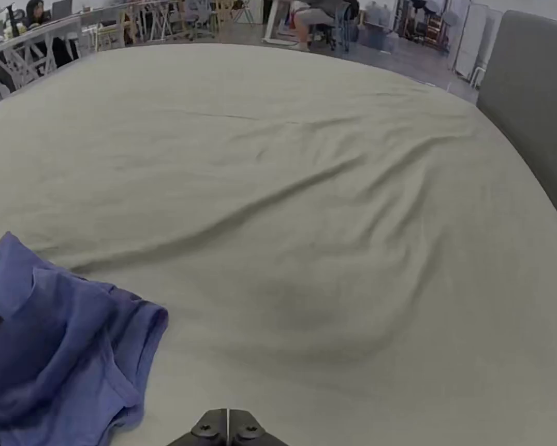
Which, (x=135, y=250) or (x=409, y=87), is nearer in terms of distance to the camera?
(x=135, y=250)

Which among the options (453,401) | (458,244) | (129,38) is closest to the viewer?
(453,401)

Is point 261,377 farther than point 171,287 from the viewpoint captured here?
No

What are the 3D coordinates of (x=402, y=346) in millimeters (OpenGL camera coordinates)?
(127, -113, -258)

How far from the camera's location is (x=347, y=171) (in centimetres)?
46.6

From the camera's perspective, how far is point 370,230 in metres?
0.37

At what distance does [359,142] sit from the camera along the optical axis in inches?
21.69

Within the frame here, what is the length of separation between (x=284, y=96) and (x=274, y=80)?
5.58 inches

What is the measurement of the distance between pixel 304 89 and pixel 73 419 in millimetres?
832

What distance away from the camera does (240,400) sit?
20.5 cm

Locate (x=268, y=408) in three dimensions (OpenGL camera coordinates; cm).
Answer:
(-0.3, -14.7, -20.3)

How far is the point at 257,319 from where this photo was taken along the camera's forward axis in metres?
0.26

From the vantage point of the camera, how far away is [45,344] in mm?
178

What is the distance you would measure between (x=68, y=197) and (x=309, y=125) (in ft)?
1.49

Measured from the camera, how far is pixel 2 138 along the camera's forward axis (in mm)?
545

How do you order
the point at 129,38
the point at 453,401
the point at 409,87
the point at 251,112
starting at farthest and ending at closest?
the point at 129,38 → the point at 409,87 → the point at 251,112 → the point at 453,401

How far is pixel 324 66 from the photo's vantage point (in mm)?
1025

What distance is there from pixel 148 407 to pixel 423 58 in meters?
7.51

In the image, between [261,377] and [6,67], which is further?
[6,67]

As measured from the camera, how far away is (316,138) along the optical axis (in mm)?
538

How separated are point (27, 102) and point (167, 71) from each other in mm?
532

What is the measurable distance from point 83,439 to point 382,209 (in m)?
0.44

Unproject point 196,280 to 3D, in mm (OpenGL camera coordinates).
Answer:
(-82, -57, -285)
